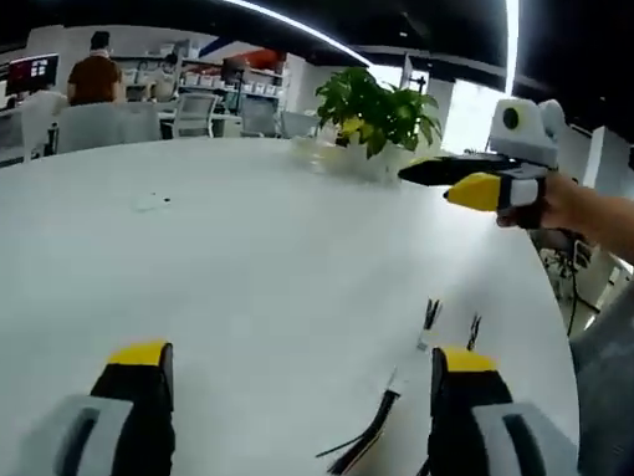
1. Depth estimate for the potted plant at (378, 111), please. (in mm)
633 millimeters.
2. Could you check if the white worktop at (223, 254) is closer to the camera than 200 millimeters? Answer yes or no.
No.
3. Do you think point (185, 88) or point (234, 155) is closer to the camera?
Point (234, 155).
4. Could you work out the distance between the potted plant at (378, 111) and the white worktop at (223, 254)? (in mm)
577 millimeters.
